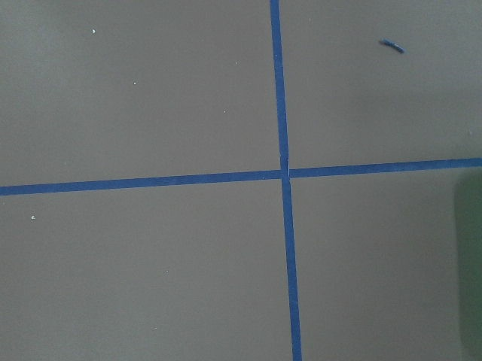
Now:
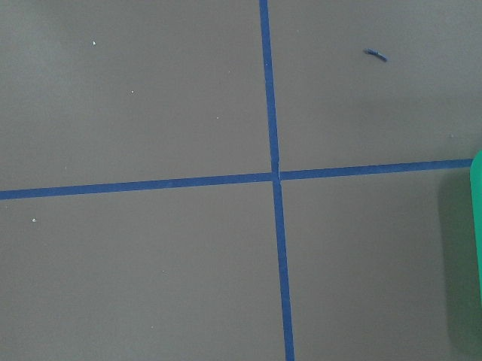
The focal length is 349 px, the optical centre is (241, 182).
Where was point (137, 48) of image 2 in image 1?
[139, 37]
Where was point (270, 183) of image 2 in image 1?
[279, 180]
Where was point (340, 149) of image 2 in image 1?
[352, 146]
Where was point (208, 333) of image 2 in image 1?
[214, 335]
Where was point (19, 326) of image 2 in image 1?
[18, 326]
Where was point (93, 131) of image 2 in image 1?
[93, 124]
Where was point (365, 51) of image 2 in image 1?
[381, 42]
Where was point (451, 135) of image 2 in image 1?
[469, 132]
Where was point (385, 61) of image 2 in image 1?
[402, 52]
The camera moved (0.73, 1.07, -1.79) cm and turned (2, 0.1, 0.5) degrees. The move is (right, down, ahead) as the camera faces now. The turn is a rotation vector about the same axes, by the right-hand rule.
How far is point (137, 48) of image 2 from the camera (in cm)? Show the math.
Match in image 1: (139, 37)
Lens distortion: small
Without the rotation = (139, 37) rotated by (-2, -0.1, -0.5) degrees = (139, 52)
Disparity in y = 52 - 48 = 4 px, too small to triangulate
Estimated depth ≈ 41.9 cm
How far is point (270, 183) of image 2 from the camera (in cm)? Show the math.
Match in image 1: (279, 180)
Lens distortion: small
Without the rotation = (279, 180) rotated by (-2, -0.1, -0.5) degrees = (278, 192)
Disparity in y = 192 - 183 = 9 px, too small to triangulate
Estimated depth ≈ 40.8 cm
